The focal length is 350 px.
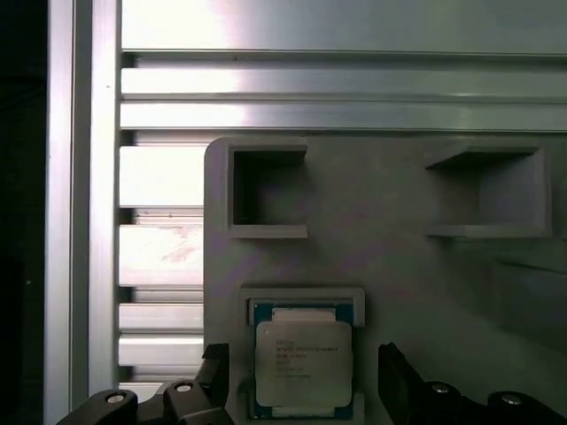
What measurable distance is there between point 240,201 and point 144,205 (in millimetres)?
59

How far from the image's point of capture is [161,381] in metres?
0.177

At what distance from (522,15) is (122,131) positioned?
8.47 inches

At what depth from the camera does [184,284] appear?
0.177m

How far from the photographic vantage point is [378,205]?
6.77 inches

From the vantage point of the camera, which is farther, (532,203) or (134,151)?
(134,151)

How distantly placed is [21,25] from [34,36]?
4.9 cm

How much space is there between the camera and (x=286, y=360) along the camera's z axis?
15.5 cm

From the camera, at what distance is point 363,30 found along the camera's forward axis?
17.9cm

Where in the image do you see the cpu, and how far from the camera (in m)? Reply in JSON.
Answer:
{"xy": [304, 361], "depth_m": 0.155}

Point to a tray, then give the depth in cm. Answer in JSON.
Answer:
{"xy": [391, 256], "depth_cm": 17.1}

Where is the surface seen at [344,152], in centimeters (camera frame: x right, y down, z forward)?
(3.1, -3.1, 17.3)

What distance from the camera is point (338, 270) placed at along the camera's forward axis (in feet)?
0.561

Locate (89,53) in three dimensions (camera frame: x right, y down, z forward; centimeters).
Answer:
(-9.9, -8.4, 17.9)

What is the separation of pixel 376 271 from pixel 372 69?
10.3 centimetres

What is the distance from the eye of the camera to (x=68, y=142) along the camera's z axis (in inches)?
6.95

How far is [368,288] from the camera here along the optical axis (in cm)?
17.1

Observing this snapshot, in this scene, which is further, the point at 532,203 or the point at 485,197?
the point at 485,197

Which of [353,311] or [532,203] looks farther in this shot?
[353,311]
